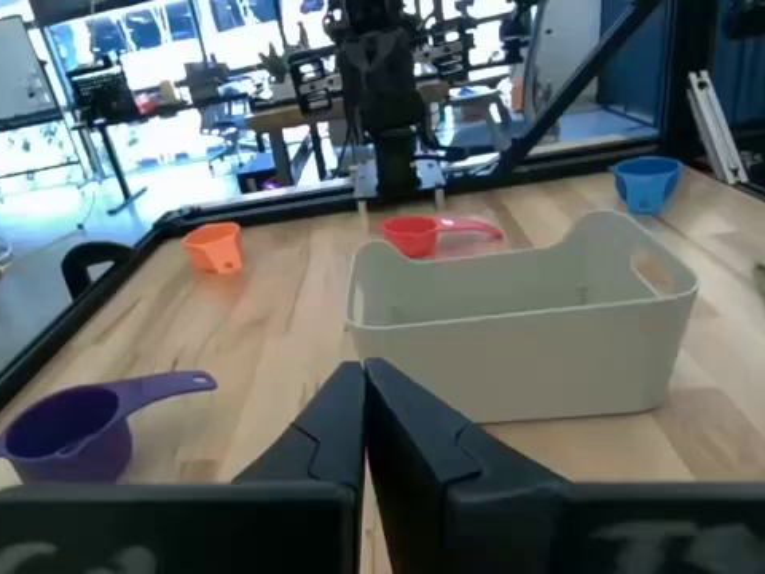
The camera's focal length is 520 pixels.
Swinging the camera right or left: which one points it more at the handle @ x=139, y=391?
left

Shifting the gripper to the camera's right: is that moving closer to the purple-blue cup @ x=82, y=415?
no

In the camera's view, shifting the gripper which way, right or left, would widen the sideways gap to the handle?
right

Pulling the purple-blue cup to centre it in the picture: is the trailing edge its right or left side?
left

